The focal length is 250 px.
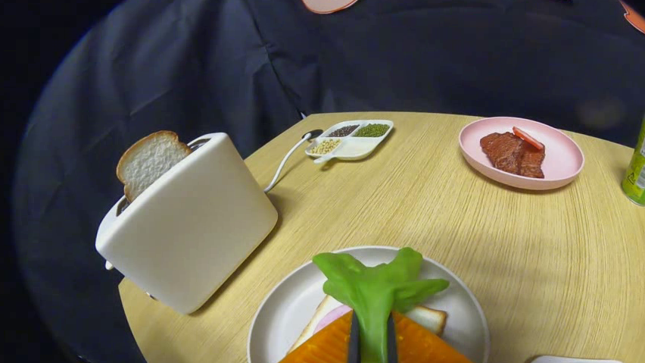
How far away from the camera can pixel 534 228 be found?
0.189 m

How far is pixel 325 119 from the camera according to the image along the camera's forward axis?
717mm

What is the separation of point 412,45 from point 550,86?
370 mm

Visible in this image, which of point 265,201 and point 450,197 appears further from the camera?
point 265,201

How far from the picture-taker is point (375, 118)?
1.984 feet

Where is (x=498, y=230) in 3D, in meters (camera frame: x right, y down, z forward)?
(0.185, 0.056, 0.210)

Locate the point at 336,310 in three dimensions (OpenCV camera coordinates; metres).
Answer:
(0.007, 0.117, 0.175)

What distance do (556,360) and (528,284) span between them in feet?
0.304

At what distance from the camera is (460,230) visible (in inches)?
9.18

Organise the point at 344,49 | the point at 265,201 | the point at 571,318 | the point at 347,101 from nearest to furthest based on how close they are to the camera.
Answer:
1. the point at 571,318
2. the point at 265,201
3. the point at 344,49
4. the point at 347,101

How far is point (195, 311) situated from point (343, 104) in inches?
35.27

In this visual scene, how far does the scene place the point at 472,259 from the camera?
198mm

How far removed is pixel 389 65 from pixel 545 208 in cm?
62.8

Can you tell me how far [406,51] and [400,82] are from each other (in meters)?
0.125

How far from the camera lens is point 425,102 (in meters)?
0.648

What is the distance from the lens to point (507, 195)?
0.245m

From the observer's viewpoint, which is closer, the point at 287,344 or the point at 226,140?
the point at 287,344

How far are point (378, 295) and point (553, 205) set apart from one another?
251 mm

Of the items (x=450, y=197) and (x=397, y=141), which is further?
(x=397, y=141)

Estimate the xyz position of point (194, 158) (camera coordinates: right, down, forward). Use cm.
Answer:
(-13.8, -3.2, 24.0)

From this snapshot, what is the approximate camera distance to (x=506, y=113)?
0.472 metres

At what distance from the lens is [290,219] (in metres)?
0.368

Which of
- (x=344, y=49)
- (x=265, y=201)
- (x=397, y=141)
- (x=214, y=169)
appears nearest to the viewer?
(x=214, y=169)
